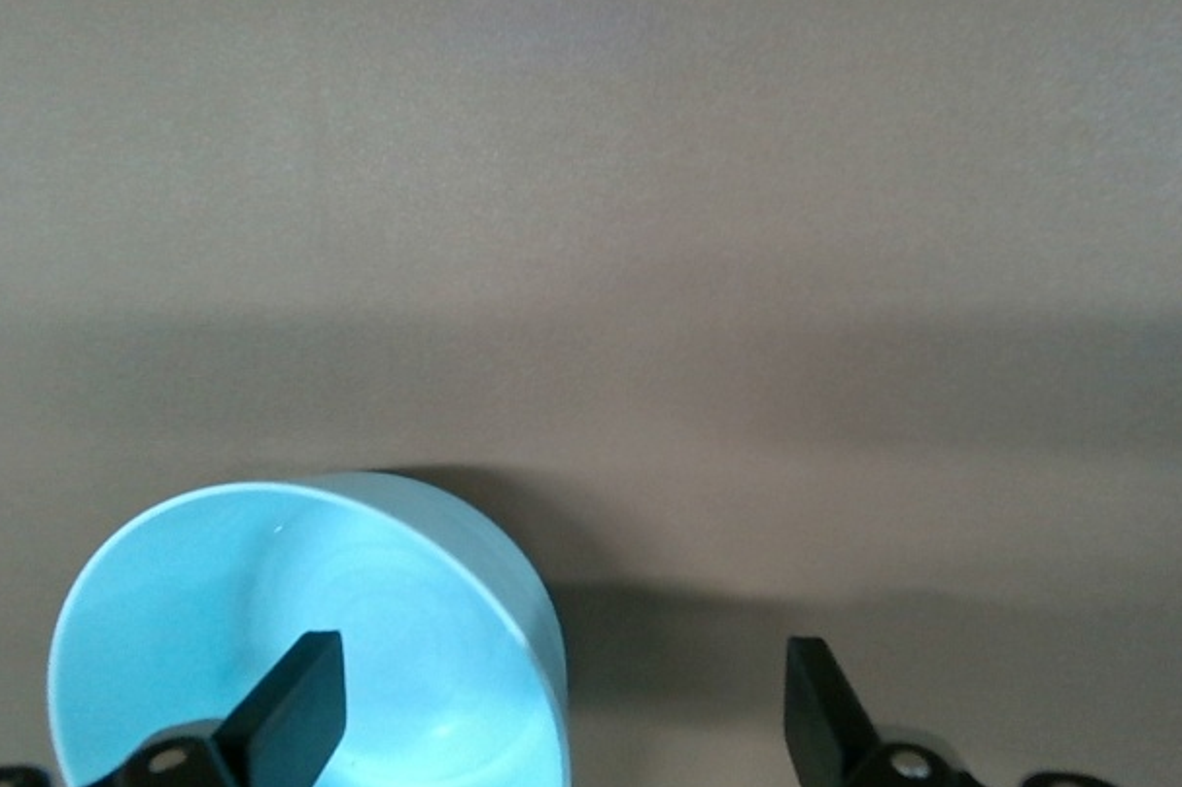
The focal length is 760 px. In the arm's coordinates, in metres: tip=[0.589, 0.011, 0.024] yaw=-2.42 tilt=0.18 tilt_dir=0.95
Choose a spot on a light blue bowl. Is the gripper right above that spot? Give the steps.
Light blue bowl: pixel (181, 611)
Spot straight below the gripper: (571, 653)
Offset right in the picture ≈ -0.103 m
Offset up in the picture ≈ -0.002 m
Picture right, in the arm's axes = (cos(yaw), sin(yaw)) = (cos(-2.42), sin(-2.42)) = (-0.751, -0.661)
Picture up, in the arm's axes = (-sin(yaw), cos(yaw)) = (0.661, -0.751)
Move = offset right · picture right + offset up · picture up = -0.103 · (-0.751, -0.661) + (-0.002) · (0.661, -0.751) = (0.076, 0.070) m
New position = tip + move = (0.589, 0.011) + (0.076, 0.070) = (0.665, 0.081) m
Length of the move = √(0.076² + 0.070²) = 0.103 m
Lined up (within 0.02 m)? 0.103 ≥ 0.02, so no
